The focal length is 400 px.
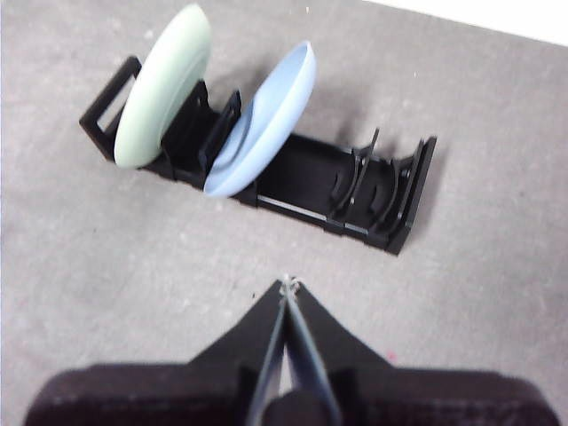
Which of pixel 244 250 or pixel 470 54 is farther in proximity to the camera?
pixel 470 54

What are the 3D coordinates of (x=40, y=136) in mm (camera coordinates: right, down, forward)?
(-351, -106, 563)

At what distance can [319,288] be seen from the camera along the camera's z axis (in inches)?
17.77

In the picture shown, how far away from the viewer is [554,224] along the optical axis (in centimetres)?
47.6

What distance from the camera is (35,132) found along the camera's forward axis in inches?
22.28

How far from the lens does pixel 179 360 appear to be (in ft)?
1.382

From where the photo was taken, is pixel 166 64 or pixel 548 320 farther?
pixel 548 320

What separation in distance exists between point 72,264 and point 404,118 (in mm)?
463

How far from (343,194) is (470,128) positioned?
0.703 feet

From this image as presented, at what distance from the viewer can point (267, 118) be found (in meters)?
0.473

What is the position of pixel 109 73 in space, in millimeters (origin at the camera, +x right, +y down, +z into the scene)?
(-277, -212, 614)

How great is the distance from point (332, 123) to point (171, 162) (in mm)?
223

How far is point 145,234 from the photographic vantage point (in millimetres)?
488

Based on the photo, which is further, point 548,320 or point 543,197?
point 543,197

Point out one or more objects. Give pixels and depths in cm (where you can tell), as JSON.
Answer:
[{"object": "pale green plate", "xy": [164, 84], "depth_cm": 38.5}, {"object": "blue plate", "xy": [267, 120]}]

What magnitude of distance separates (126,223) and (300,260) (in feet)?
0.723

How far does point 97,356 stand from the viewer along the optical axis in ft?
1.392

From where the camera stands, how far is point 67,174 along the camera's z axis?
0.532m
